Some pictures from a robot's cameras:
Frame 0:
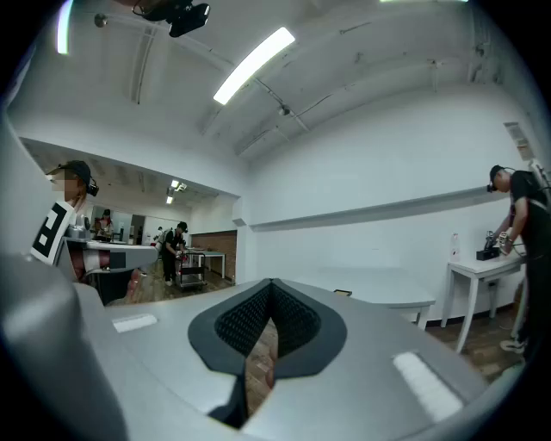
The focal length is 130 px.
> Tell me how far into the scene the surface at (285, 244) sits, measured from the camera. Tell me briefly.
About 214 centimeters from the camera.
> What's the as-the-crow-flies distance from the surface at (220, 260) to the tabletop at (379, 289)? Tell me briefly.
Just about 391 centimeters.
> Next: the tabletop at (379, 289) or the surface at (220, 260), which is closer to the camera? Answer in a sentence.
The tabletop at (379, 289) sits closer.
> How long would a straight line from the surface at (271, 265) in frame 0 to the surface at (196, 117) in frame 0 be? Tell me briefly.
Close to 309 centimeters.
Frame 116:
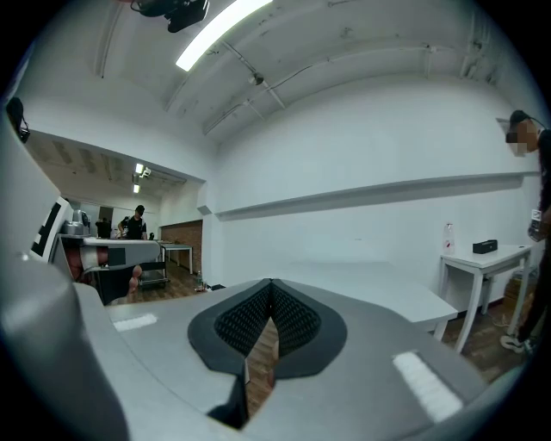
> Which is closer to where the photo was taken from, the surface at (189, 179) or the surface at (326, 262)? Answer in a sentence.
It's the surface at (326, 262).
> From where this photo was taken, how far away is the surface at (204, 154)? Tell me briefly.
Close to 221 centimeters.
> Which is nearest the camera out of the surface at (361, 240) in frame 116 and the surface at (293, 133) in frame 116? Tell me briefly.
the surface at (361, 240) in frame 116
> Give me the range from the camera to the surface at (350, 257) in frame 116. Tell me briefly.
113 centimeters from the camera.
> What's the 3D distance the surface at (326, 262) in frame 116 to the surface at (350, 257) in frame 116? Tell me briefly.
About 24 centimeters apart.
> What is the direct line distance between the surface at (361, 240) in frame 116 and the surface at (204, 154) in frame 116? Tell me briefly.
Close to 285 centimeters.
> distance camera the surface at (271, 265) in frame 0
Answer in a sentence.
It's about 228 centimeters away.
